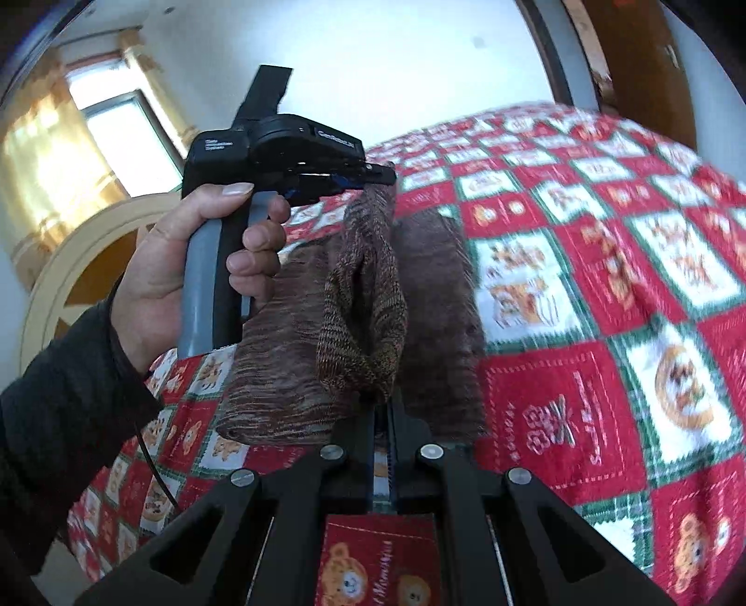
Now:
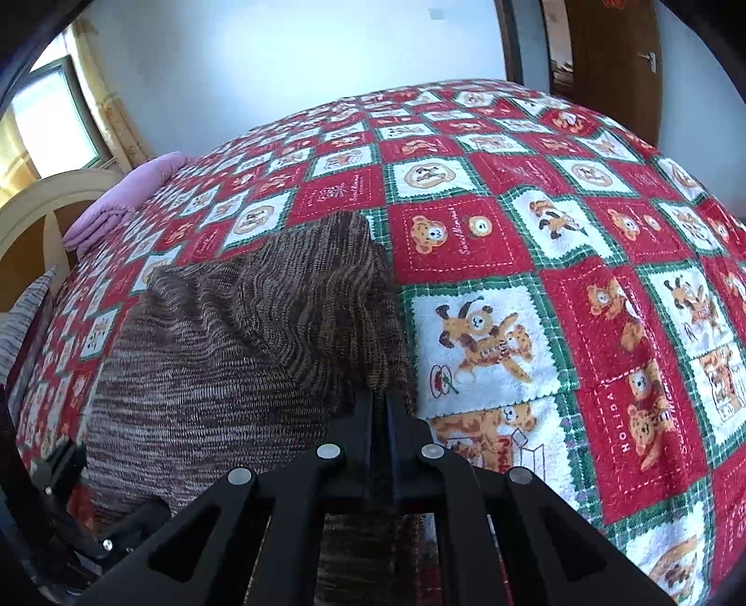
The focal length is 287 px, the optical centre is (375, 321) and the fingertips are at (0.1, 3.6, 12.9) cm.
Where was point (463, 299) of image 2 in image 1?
[505, 243]
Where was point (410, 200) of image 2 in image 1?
[474, 199]
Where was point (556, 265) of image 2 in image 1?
[563, 223]
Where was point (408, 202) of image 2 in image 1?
[472, 200]
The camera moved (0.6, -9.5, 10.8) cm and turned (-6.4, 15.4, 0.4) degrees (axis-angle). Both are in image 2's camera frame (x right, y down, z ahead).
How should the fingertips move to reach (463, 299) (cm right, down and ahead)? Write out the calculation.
In image 1: (505, 243)
Lens distortion: too large to triangulate
Depth by eye ≈ 16.1 cm
Right of the camera ≈ 5.1 cm
Down from the camera ≈ -1.2 cm
From the fingertips = (right, down, depth) - fingertips = (5.1, -1.2, 16.1) - (0.1, 3.6, 12.9) = (5.0, -4.8, 3.2) cm
Is that point where the fingertips would close? no
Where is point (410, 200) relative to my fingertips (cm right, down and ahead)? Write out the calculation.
In image 1: (474, 199)
Lens distortion: too large to triangulate
Depth by eye ≈ 23.3 cm
Right of the camera ≈ 3.1 cm
Down from the camera ≈ -10.5 cm
From the fingertips = (right, down, depth) - fingertips = (3.1, -10.5, 23.3) - (0.1, 3.6, 12.9) = (3.0, -14.1, 10.4) cm
Is that point where the fingertips would close? no
